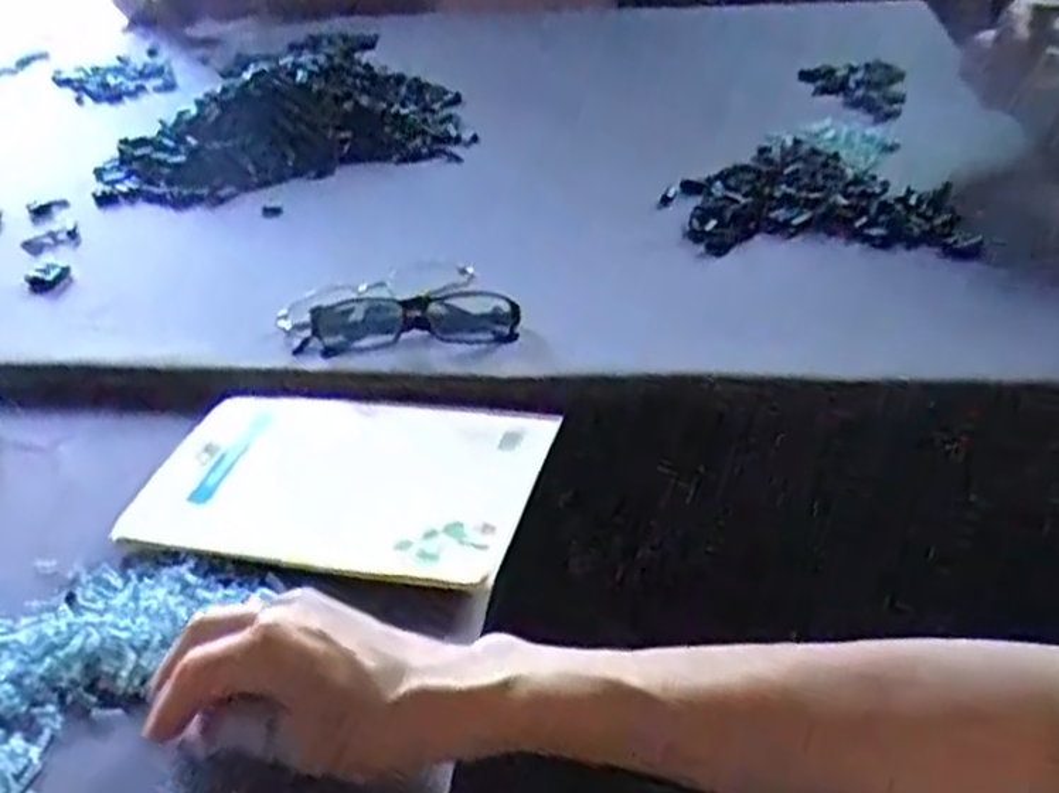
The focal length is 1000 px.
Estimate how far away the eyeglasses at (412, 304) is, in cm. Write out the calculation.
Edges: (275, 322), (519, 305)
Physical size ≈ 15.9 cm
Apparent size = √((519 - 275)² + (322 - 305)²) = 245 px
Distance = focal length × physical size / apparent size = 1000 × 15.9 / 245 = 64.9 cm
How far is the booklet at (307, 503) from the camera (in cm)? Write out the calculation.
Edges: (110, 534), (560, 419)
Physical size ≈ 25.1 cm
Apparent size = √((560 - 110)² + (534 - 419)²) = 464 px
Distance = focal length × physical size / apparent size = 1000 × 25.1 / 464 = 54.1 cm
